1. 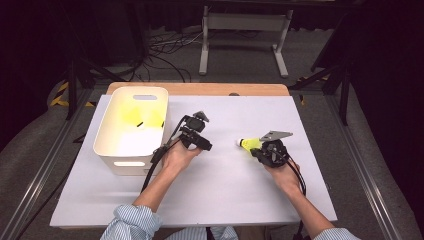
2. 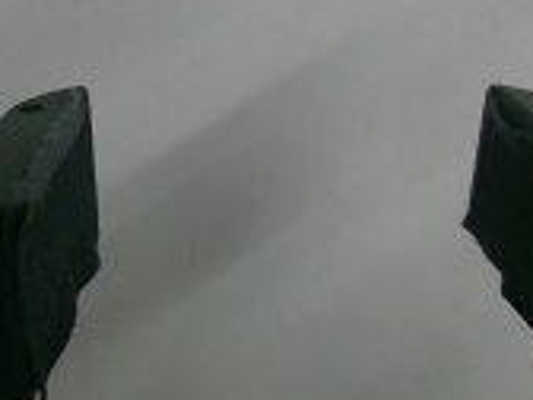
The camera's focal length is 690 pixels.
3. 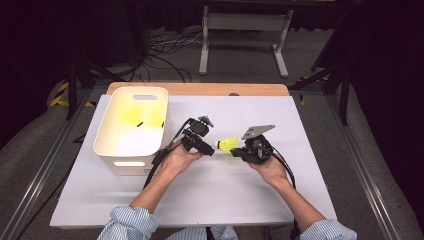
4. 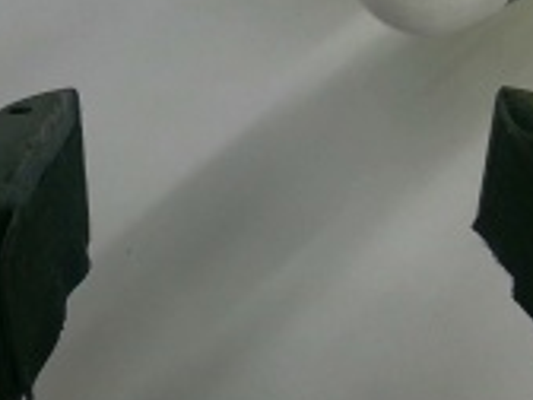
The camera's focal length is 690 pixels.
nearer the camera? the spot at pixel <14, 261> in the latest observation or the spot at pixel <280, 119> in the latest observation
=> Out of the spot at pixel <14, 261> in the latest observation and the spot at pixel <280, 119> in the latest observation, closest to the camera is the spot at pixel <14, 261> in the latest observation.
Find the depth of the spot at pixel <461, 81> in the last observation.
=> Relative to the camera, the spot at pixel <461, 81> in the last observation sits at a depth of 15.1 cm.
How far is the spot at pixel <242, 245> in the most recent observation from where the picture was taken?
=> The camera is separated from the spot at pixel <242, 245> in the most recent observation by 14.4 cm.
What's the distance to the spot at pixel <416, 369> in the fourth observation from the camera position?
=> The estimated depth of the spot at pixel <416, 369> in the fourth observation from the camera is 14.9 cm.
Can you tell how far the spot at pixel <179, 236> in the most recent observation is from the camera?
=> The image puts the spot at pixel <179, 236> in the most recent observation at a depth of 14.2 cm.
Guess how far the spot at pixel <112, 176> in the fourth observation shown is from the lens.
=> The camera sees the spot at pixel <112, 176> in the fourth observation shown at a depth of 14.1 cm.
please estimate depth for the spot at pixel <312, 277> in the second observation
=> Relative to the camera, the spot at pixel <312, 277> in the second observation sits at a depth of 14.7 cm.
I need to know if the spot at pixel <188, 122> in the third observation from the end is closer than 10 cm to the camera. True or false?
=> false
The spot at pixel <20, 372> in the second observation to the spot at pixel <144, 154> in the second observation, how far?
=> The 3D distance between the spot at pixel <20, 372> in the second observation and the spot at pixel <144, 154> in the second observation comes to 7.0 cm.
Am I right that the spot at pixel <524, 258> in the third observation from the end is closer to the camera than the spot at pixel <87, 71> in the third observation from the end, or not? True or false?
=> true
